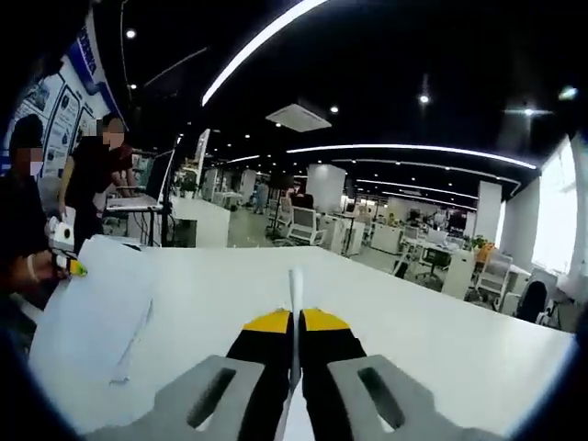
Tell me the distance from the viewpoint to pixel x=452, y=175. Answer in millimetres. 4175 mm.
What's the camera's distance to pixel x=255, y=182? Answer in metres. 5.198 m.
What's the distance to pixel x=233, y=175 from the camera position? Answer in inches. 199.4 in.
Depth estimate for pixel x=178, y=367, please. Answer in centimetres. 18.7 cm.
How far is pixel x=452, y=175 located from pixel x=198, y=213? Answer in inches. 247.3 in.
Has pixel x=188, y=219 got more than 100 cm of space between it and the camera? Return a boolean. True
